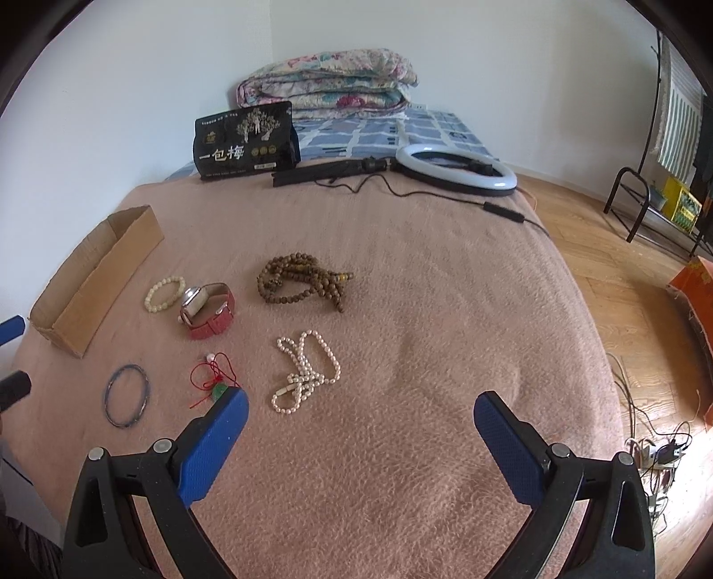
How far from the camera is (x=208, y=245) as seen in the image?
336mm

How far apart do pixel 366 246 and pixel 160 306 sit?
0.829 feet

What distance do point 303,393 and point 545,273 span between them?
0.995 ft

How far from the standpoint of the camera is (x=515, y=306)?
0.812 feet

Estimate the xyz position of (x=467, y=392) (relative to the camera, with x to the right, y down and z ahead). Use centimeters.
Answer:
(8.4, 6.4, 19.4)

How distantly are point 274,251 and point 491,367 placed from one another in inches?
10.41

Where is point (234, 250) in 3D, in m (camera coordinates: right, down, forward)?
(-0.160, -0.076, 0.322)

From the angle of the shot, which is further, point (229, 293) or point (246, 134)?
point (246, 134)

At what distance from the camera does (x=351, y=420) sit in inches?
7.31

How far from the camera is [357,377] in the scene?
0.208 m

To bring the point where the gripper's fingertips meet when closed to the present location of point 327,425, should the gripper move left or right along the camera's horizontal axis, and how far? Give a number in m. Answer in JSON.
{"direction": "left", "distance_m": 0.024}

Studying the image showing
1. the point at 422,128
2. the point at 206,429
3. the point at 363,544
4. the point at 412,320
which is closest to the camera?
the point at 206,429

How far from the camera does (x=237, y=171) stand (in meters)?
0.480

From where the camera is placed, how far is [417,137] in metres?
0.699

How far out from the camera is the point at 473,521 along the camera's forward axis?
130 millimetres

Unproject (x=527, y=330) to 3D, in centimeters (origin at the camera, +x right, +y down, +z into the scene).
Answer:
(16.3, 2.0, 22.8)

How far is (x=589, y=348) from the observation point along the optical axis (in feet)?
0.694

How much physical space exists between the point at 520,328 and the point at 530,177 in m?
1.659

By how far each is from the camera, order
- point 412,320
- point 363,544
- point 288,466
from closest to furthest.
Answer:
point 363,544
point 288,466
point 412,320

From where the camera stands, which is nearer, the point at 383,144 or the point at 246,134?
the point at 246,134

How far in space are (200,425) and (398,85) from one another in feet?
3.809

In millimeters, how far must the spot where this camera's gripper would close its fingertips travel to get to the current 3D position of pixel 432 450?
87

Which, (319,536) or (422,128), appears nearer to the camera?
(319,536)

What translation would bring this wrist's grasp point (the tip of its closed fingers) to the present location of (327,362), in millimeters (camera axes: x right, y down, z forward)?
(-26, 6, 88)

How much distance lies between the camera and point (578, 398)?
17.7 cm

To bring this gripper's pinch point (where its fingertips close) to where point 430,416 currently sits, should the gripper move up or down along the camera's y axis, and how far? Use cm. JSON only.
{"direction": "down", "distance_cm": 4.1}

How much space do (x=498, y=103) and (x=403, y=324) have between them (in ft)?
5.226
